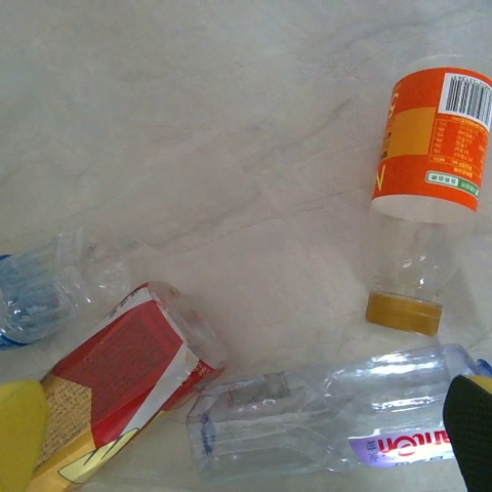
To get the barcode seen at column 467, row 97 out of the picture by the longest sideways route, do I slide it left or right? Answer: Left.
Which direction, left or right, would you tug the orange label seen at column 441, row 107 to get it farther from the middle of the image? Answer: Right.
